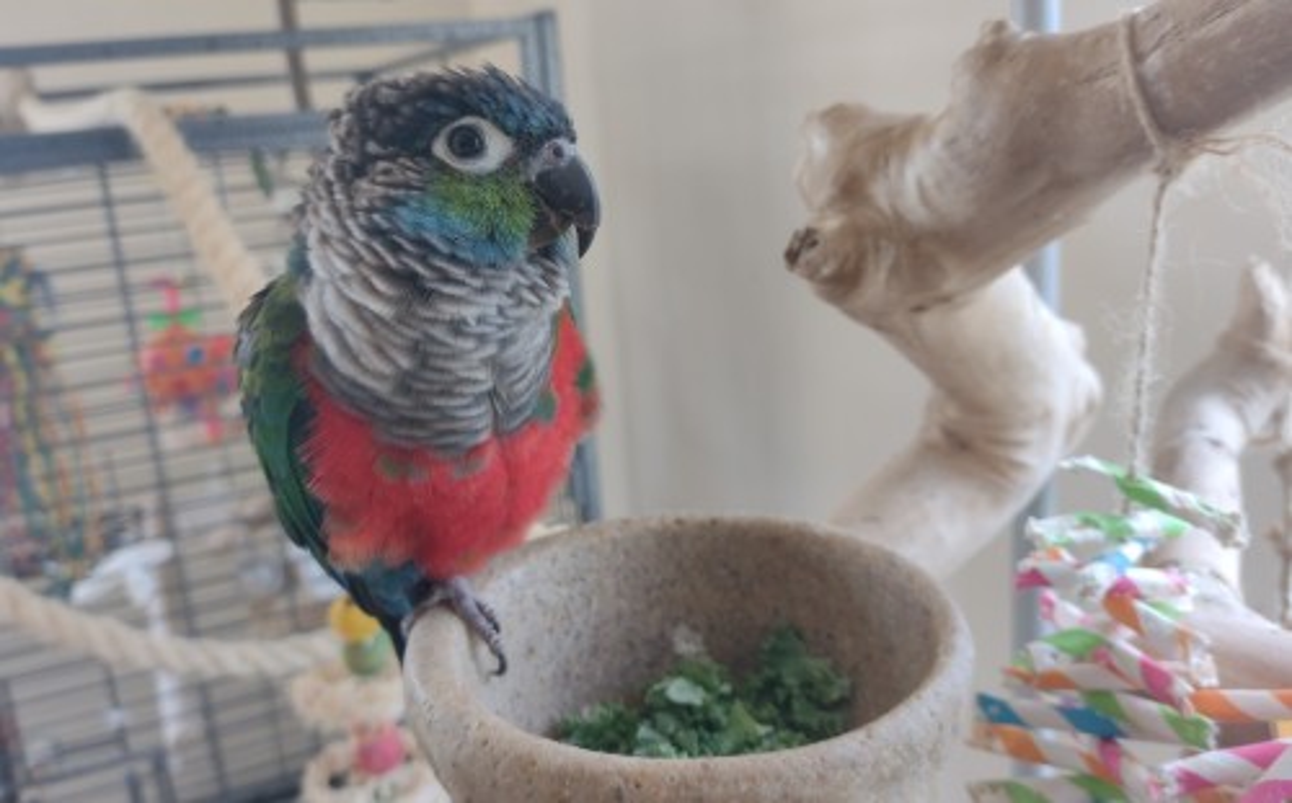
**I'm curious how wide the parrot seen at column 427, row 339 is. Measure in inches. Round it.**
Around 3 inches, I'd say.

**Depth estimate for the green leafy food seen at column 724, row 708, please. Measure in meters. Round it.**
0.29 meters or so.

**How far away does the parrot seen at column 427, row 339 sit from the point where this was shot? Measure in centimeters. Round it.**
The camera is 30 centimeters from the parrot seen at column 427, row 339.

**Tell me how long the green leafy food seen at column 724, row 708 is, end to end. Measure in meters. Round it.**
Maybe 0.06 meters.

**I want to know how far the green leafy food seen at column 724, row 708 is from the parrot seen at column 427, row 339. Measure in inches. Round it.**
They're about 4 inches apart.

